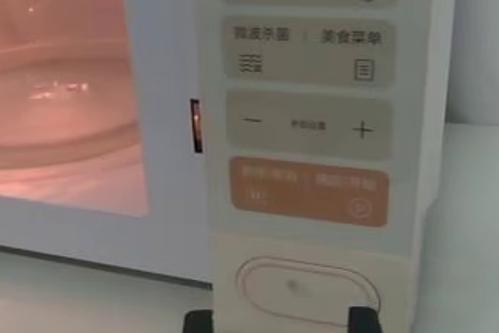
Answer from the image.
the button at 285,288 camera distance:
251 millimeters
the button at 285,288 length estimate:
58 millimeters
